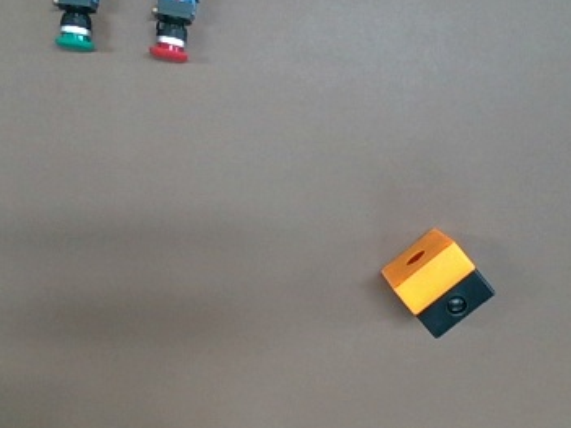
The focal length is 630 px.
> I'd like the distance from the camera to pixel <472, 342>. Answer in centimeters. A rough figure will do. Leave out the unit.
68
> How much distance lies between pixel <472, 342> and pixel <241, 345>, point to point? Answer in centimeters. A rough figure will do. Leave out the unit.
25
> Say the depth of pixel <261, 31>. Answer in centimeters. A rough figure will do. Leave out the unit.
63
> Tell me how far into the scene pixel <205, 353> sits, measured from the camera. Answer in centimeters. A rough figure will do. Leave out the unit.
68
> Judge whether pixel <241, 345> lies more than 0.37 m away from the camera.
Yep
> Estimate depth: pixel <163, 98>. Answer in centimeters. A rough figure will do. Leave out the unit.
64
